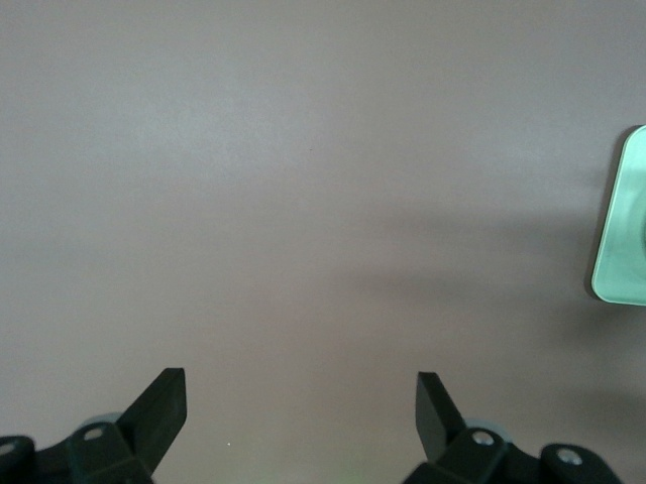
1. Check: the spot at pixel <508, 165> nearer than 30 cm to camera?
No.
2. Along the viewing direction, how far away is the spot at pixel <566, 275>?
59.9 cm from the camera.
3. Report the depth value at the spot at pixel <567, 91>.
Its depth is about 55.1 cm.
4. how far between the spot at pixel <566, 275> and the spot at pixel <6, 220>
Around 87.1 cm.
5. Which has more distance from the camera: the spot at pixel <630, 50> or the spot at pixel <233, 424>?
My answer is the spot at pixel <233, 424>.
